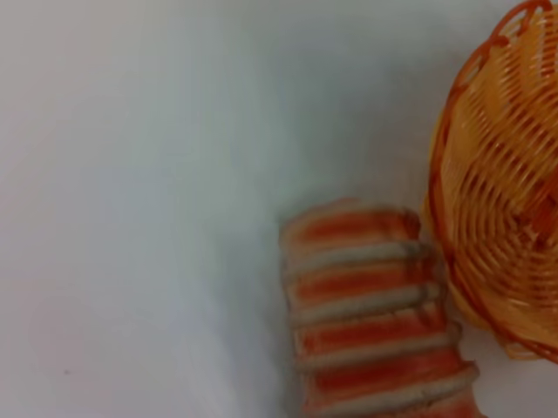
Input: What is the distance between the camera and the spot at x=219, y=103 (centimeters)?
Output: 23.0 cm.
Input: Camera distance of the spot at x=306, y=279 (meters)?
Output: 0.181 m.
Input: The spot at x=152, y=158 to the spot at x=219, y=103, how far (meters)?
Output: 0.039 m.
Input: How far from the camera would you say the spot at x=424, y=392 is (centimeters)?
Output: 16.5 cm.
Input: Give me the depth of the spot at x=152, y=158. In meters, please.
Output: 0.216 m.
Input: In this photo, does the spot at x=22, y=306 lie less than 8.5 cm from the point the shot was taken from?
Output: No.
